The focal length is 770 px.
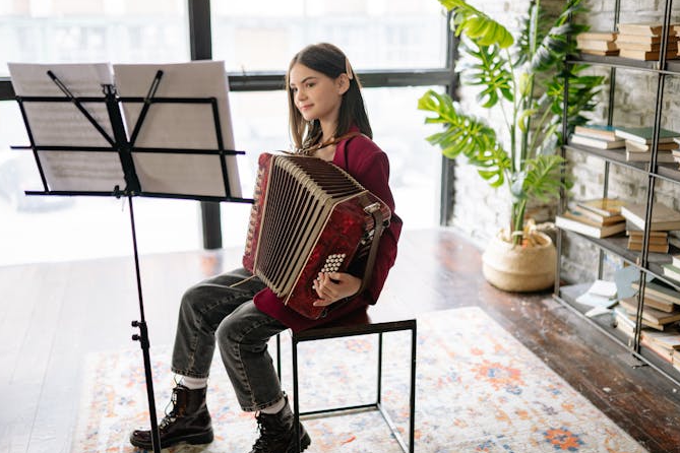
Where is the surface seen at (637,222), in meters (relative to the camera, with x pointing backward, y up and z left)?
(-2.82, 0.01, -1.10)

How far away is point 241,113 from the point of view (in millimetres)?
3946

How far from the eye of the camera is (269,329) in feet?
6.80

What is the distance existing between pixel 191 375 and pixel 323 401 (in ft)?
1.65

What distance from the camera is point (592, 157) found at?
3410mm

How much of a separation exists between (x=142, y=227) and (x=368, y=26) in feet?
5.23

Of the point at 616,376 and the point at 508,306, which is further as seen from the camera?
the point at 508,306

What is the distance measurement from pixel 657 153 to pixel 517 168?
944 mm

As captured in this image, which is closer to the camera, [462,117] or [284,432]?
[284,432]

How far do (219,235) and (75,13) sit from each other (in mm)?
1291

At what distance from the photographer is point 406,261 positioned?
3895 millimetres

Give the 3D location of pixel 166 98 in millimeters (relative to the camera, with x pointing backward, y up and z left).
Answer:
(-1920, 319, 432)

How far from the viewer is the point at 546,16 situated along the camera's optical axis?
3.50 metres

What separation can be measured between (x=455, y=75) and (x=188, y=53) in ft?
4.71

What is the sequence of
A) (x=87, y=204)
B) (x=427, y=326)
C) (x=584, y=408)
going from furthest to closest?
(x=87, y=204) → (x=427, y=326) → (x=584, y=408)

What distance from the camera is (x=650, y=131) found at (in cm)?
280

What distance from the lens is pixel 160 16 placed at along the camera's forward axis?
3748mm

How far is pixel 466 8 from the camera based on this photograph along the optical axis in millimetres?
3157

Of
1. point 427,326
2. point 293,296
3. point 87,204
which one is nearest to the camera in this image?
point 293,296

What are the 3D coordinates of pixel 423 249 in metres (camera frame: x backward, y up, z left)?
(-4.09, -0.12, -0.44)

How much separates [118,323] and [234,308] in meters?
1.12

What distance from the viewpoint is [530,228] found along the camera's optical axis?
141 inches

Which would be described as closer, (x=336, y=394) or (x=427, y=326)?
(x=336, y=394)
